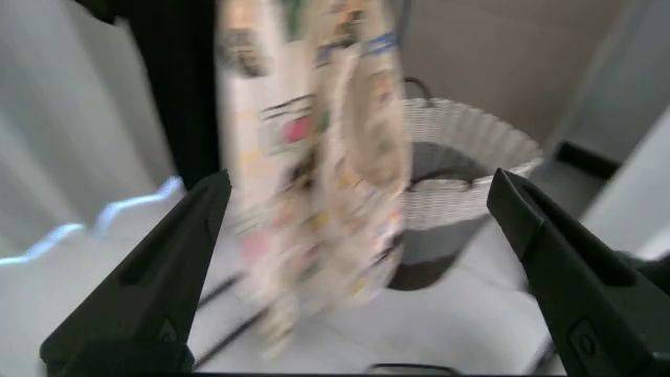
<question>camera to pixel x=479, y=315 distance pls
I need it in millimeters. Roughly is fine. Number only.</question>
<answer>968</answer>
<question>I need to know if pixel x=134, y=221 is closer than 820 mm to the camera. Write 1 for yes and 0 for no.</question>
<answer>0</answer>
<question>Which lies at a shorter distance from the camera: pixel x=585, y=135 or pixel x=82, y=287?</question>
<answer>pixel x=82, y=287</answer>
